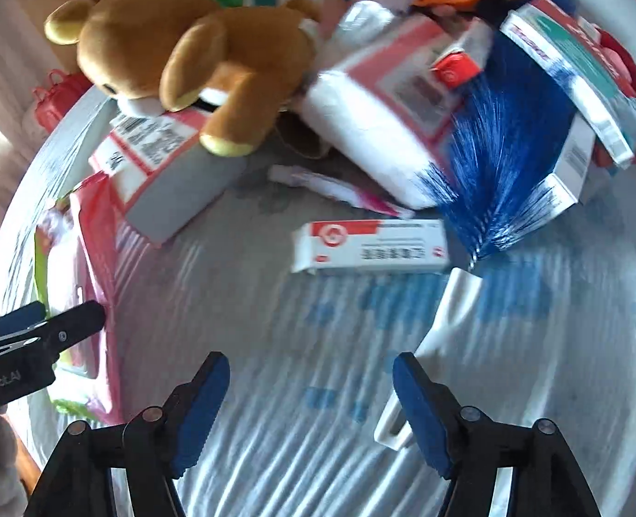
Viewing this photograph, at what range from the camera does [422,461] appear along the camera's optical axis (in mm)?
84

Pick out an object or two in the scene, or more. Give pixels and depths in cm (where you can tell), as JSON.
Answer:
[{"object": "small pink tube", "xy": [340, 189], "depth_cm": 13.4}, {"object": "blue brush", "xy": [493, 187]}]

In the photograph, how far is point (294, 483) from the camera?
0.089 m

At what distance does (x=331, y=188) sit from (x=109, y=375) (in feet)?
0.497

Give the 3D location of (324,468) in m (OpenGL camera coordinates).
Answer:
(0.003, -0.080, -0.088)

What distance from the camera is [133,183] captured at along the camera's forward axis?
0.128 meters

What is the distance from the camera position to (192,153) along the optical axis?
0.437ft

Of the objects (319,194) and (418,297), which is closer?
(418,297)

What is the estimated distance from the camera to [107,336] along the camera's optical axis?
0.114 meters

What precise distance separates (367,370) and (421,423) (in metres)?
0.032

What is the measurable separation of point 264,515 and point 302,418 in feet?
0.178

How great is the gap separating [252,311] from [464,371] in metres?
0.091

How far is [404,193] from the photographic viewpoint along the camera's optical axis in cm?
13.0

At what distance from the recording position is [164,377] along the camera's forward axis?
0.378ft

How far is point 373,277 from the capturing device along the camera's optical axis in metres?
0.118

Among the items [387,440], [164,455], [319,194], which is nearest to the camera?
[164,455]

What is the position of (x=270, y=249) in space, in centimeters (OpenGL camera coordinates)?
(-2.1, 0.4, -12.8)

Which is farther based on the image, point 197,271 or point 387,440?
point 197,271
